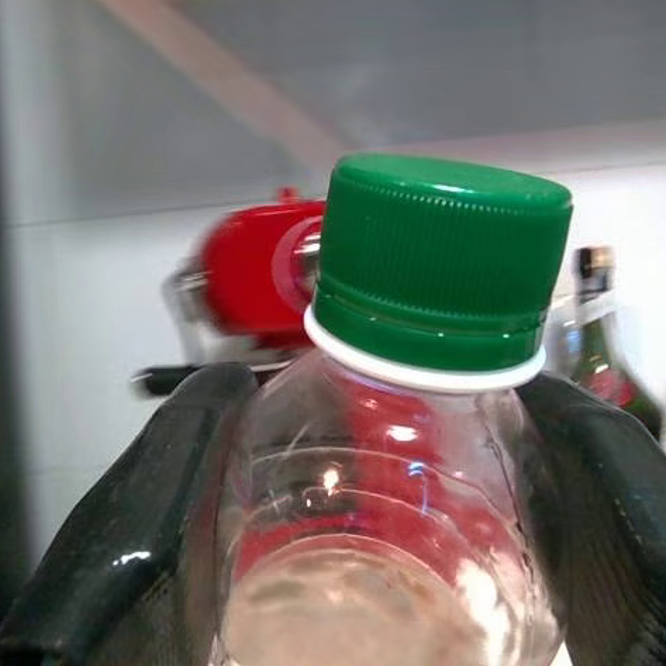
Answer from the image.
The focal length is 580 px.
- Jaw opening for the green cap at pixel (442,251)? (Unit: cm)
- roughly 2.7 centimetres
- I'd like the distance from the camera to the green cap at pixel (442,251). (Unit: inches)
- 2.4 inches or so.
